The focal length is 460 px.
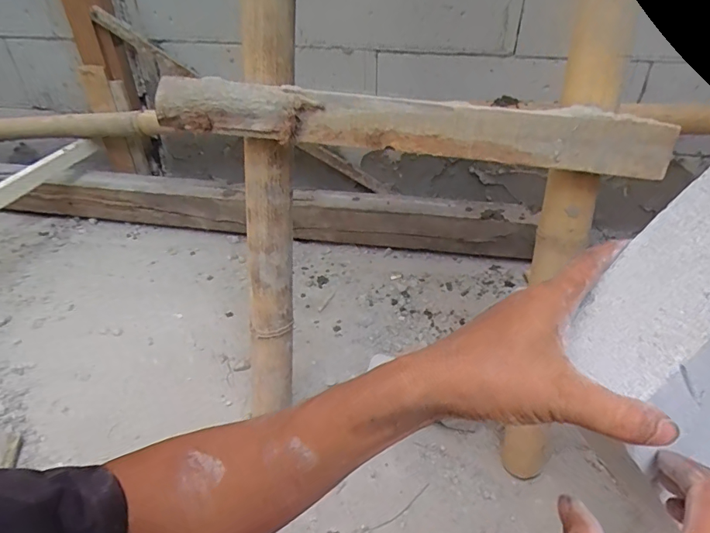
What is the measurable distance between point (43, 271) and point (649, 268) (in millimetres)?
1335

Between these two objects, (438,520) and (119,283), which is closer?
(438,520)

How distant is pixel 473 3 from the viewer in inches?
40.02

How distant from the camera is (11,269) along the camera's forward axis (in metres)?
1.203

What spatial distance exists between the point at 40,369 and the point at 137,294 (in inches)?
9.80

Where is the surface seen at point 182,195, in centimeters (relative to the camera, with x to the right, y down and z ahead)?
(-45.5, -18.7, 122.1)

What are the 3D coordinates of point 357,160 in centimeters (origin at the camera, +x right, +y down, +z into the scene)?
(0.8, -29.6, 129.6)

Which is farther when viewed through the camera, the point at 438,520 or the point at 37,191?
the point at 37,191

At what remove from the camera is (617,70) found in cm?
50.8

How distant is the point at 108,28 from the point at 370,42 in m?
0.660

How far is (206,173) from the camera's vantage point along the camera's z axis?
147.0cm

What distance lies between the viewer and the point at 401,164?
1.291m

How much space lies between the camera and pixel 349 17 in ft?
3.819

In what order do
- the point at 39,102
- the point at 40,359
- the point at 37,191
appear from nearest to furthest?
the point at 40,359, the point at 37,191, the point at 39,102

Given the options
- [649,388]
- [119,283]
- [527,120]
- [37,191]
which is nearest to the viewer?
[649,388]

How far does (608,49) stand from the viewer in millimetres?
499

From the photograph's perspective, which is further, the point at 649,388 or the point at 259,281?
the point at 259,281

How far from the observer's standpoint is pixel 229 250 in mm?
1250

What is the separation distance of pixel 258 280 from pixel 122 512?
0.403m

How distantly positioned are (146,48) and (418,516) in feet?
3.937

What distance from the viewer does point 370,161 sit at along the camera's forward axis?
4.281 ft

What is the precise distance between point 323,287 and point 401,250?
24.8 centimetres

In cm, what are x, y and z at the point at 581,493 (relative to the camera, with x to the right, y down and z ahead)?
(34.7, 34.9, 70.9)
